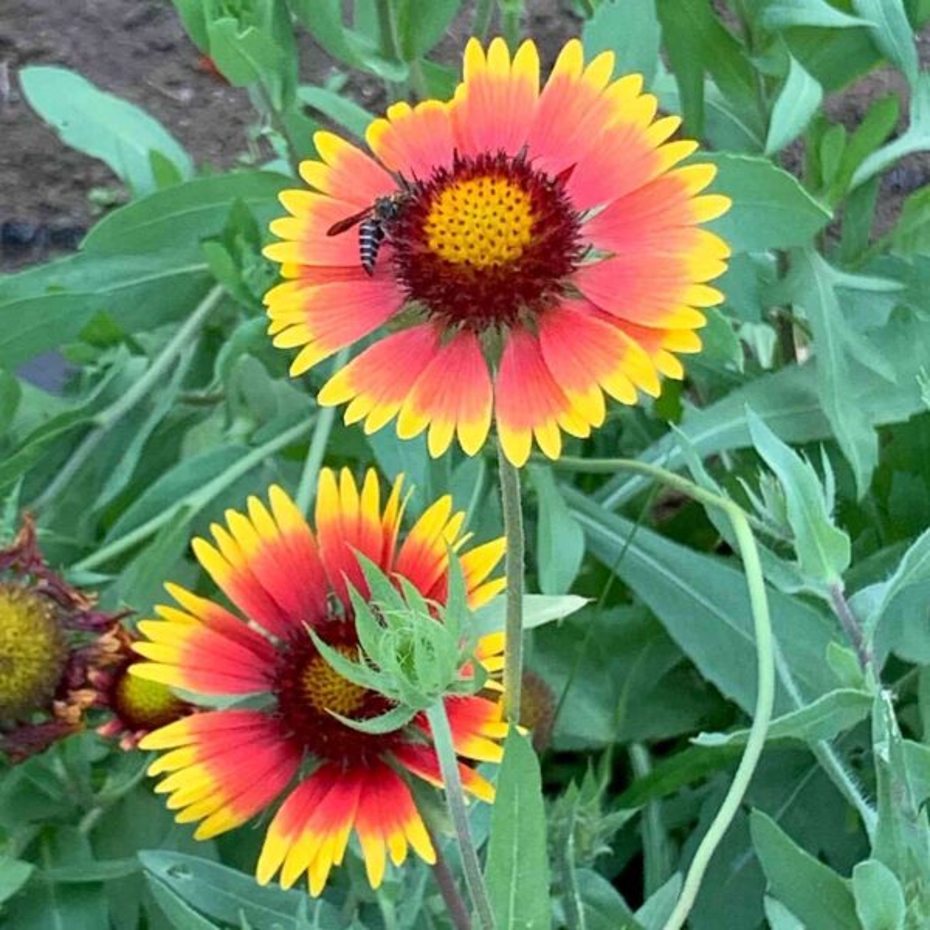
The yellow disc florets at [481, 222] sit 30.1 cm from the camera.
Checking the green leaf at [709, 608] against the flower stem at [513, 583], the one with less depth is the flower stem.
Depth-wise, of pixel [67, 639] and the dark red flower center at [485, 241], the nearer is the dark red flower center at [485, 241].
By my estimate, the narrow lance-shaped leaf at [518, 842] is 26.5 cm from the camera.
Going straight from the dark red flower center at [485, 241] to the green leaf at [709, 608] covers 12.4 cm.
The distance between the camera and the gaillardia pulchella flower at [502, 253] comes out to 29.6 cm.
